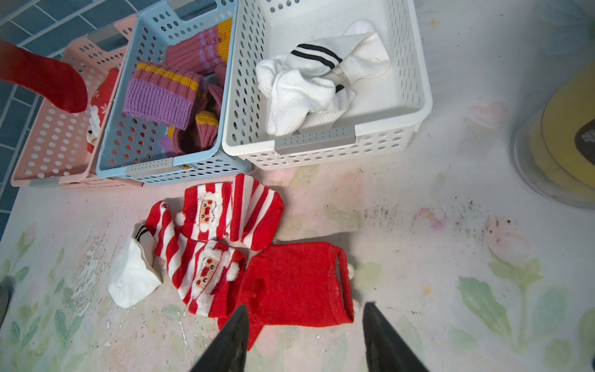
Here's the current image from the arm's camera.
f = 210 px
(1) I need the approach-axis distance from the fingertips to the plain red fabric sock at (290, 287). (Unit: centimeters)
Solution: 11.0
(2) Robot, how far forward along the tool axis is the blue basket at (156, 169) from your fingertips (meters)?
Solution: 0.183
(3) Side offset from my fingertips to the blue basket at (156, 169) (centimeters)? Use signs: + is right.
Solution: -18.3
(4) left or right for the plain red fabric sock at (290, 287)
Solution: left
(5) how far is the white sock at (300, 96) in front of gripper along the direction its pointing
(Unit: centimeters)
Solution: 19.0
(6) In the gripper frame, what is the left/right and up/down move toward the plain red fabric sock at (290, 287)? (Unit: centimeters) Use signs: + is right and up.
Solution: [-1.3, -11.3]
